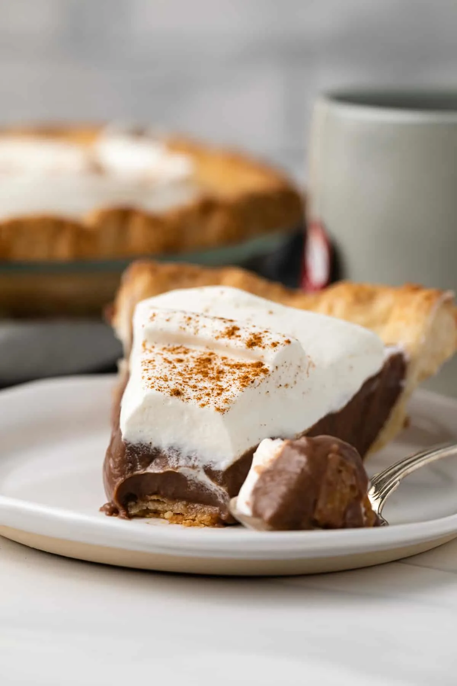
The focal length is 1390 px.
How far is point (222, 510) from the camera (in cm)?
38.7
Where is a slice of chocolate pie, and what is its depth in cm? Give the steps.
Location: (234, 397)
Edges: (109, 446), (380, 339)
Size in the image = sqrt((380 - 109)^2 + (446 - 339)^2) = 291 px
True size: about 8.5 cm
Distance = focal length * true size / size in the image = 1390 * 8.5 / 291 = 40.6 cm
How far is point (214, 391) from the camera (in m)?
0.394
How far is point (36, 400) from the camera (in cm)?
48.2
